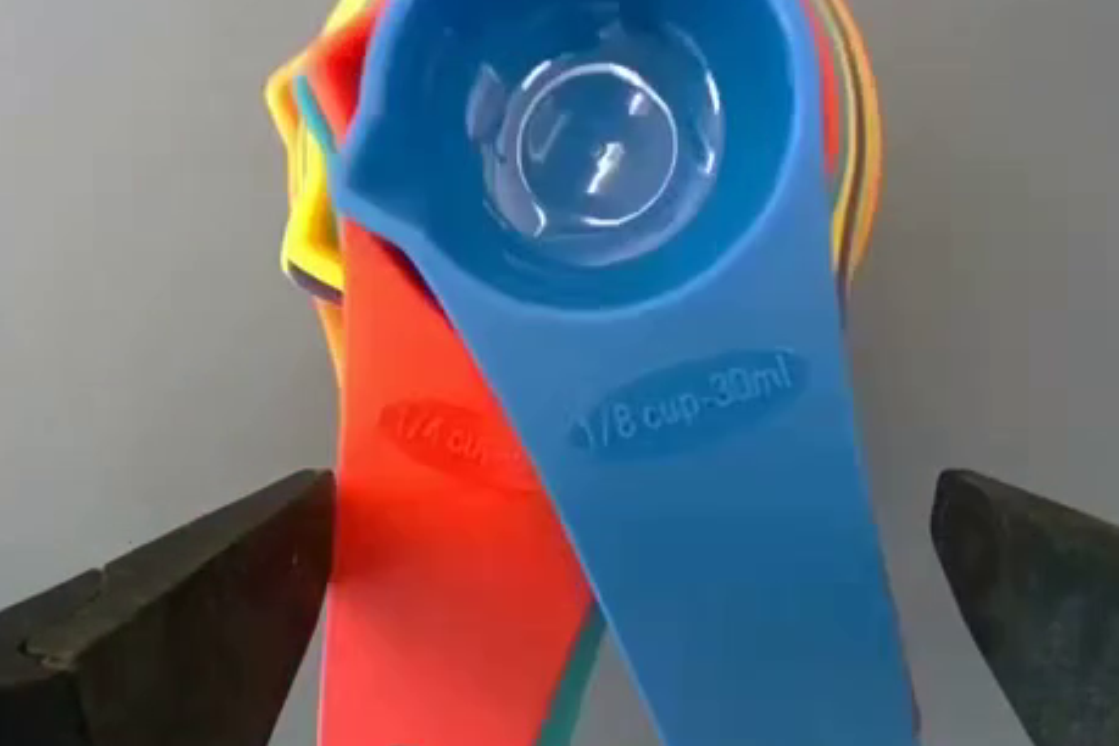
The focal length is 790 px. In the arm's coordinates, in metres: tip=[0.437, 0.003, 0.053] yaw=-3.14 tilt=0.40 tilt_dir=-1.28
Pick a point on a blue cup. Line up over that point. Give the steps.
Blue cup: at (586, 103)
Spot straight below the gripper: (640, 504)
Error right in the image ≈ -0.006 m
Error up in the image ≈ 0.051 m
Image right, in the arm's axes = (cos(yaw), sin(yaw)) = (cos(-3.14), sin(-3.14)) = (-1.000, -0.002)
Image up, in the arm's axes = (-sin(yaw), cos(yaw)) = (0.002, -1.000)
Move = error right · image right + error up · image up = -0.006 · (-1.000, -0.002) + 0.051 · (0.002, -1.000) = (0.006, -0.051) m
Target = tip + move = (0.437, 0.003) + (0.006, -0.051) = (0.443, -0.048) m
Distance to move = √(0.006² + (-0.051)²) = 0.051 m
Lined up already (within 0.02 m)? 0.051 ≥ 0.02, so no
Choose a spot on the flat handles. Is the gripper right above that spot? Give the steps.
Flat handles: at (513, 481)
Spot straight below the gripper: (640, 504)
Error right in the image ≈ -0.016 m
Error up in the image ≈ 0.004 m
Image right, in the arm's axes = (cos(yaw), sin(yaw)) = (cos(-3.14), sin(-3.14)) = (-1.000, -0.002)
Image up, in the arm's axes = (-sin(yaw), cos(yaw)) = (0.002, -1.000)
Move = error right · image right + error up · image up = -0.016 · (-1.000, -0.002) + 0.004 · (0.002, -1.000) = (0.016, -0.004) m
Target = tip + move = (0.437, 0.003) + (0.016, -0.004) = (0.453, -0.001) m
Distance to move = √(0.016² + (-0.004)²) = 0.016 m
Lined up (within 0.02 m)? 0.016 < 0.02, so yes
